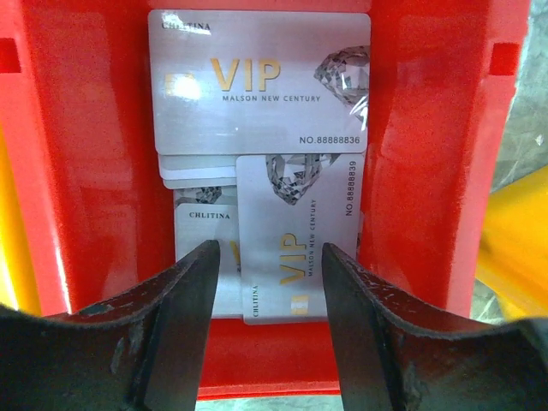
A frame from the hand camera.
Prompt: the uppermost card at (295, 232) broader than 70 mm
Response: nope

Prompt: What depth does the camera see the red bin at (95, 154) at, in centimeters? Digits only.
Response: 10.1

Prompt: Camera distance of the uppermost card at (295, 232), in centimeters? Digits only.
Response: 15.1

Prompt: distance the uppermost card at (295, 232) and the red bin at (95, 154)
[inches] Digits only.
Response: 3.4

